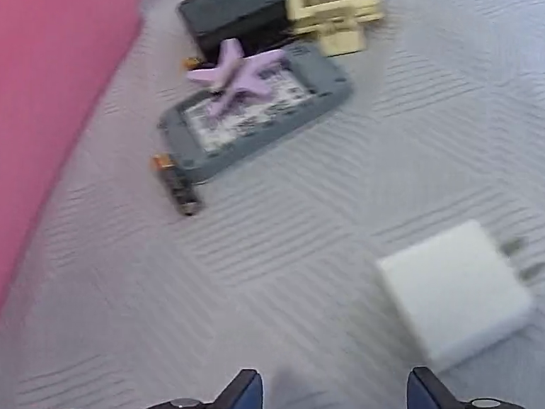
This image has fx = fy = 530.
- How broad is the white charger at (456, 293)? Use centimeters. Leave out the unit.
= 4.1
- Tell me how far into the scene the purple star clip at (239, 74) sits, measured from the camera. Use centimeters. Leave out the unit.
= 26.6
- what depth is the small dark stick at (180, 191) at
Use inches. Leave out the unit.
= 9.6
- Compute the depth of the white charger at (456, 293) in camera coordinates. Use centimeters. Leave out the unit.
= 17.1
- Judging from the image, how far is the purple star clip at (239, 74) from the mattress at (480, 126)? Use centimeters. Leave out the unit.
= 12.8
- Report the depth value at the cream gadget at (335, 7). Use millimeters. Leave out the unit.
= 277
